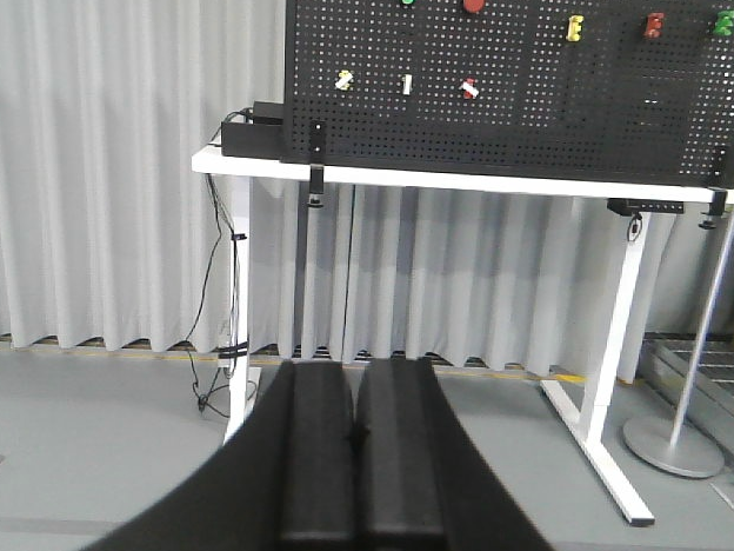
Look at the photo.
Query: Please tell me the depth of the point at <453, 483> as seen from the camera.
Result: 0.08 metres
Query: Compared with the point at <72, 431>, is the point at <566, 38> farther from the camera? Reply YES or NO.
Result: NO
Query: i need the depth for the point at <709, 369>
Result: 1.97 metres
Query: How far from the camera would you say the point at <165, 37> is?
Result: 1.78 metres
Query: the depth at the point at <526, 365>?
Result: 2.19 metres
